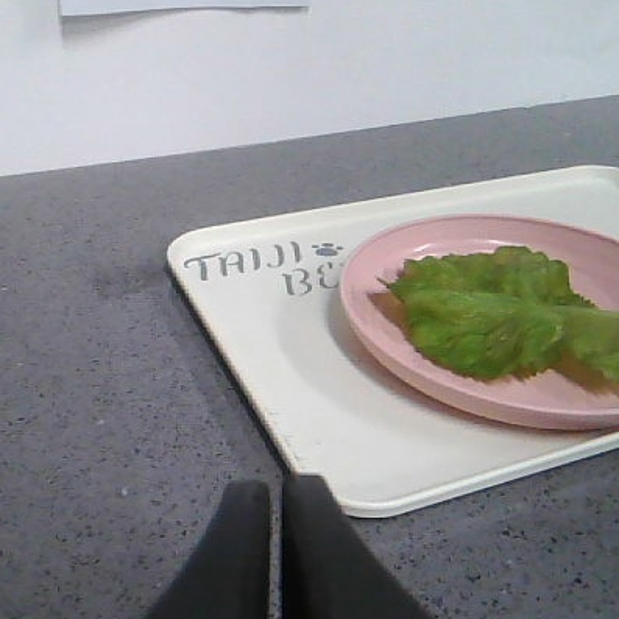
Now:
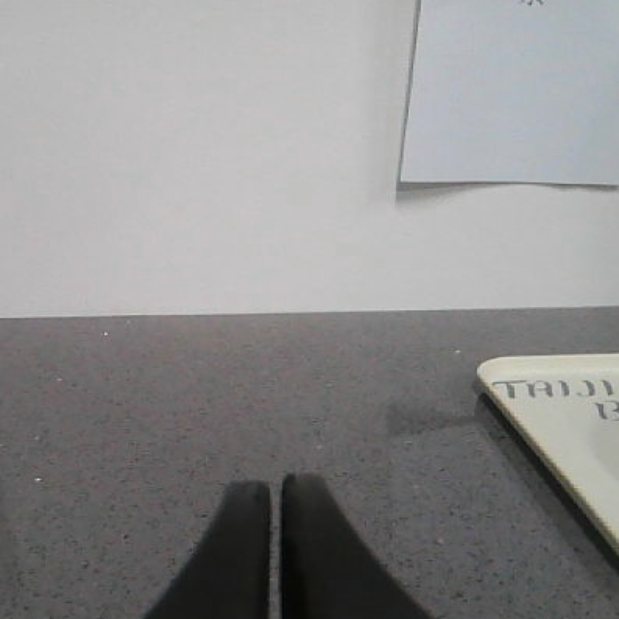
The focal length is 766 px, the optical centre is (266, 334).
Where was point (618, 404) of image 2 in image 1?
[304, 273]
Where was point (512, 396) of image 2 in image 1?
[204, 278]
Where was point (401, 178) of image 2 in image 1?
[63, 12]
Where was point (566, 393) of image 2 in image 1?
[257, 265]
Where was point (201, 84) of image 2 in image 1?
out of view
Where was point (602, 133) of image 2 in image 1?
out of view
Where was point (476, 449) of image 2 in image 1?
[165, 357]
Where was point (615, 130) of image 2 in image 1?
out of view
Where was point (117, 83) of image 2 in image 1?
out of view
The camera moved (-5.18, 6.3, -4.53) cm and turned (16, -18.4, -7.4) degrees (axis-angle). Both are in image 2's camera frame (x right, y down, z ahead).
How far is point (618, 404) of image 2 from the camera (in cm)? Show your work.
Match in image 1: (304, 273)
Lens distortion: small
Without the rotation = (304, 273) rotated by (-16, 18.4, 7.4) degrees = (562, 517)
Shift in y = 517 - 404 = 113 px
Pixels from centre = 517 - 334 = 183 px
Depth = (focal length · move down - pixels from centre · move ahead) / shift = (766 · 6.3 - 183 · (-4.53)) / 113 = (4825.8 - (-828.99)) / 113 = 5654.79 / 113 = 50.0 cm
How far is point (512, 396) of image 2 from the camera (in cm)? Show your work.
Match in image 1: (204, 278)
Lens distortion: small
Without the rotation = (204, 278) rotated by (-16, 18.4, 7.4) degrees = (450, 506)
Shift in y = 506 - 396 = 110 px
Pixels from centre = 506 - 334 = 172 px
Depth = (focal length · move down - pixels from centre · move ahead) / shift = (766 · 6.3 - 172 · (-4.53)) / 110 = (4825.8 - (-779.16)) / 110 = 5604.96 / 110 = 51.0 cm
